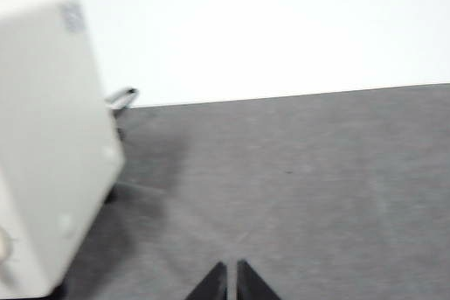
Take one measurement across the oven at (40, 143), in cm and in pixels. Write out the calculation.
Actual size: about 20.5 cm
Opposite edges: (40, 1), (40, 298)
Apparent size = 298 - 1 = 297 px
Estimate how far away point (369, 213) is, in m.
0.37
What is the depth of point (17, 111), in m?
0.24
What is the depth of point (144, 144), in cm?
55.3
